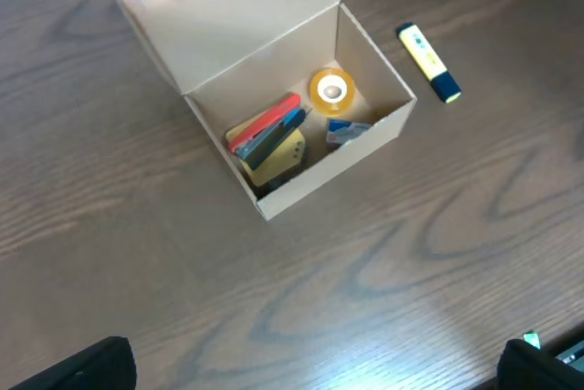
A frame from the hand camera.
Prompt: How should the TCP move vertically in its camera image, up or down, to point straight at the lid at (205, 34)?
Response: Up.

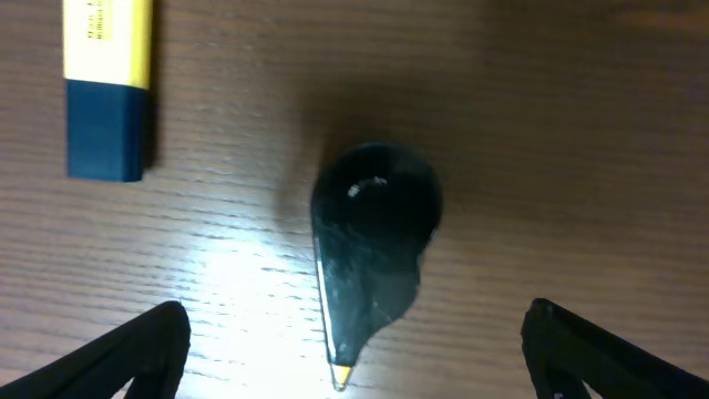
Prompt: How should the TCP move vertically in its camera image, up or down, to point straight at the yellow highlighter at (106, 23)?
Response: Up.

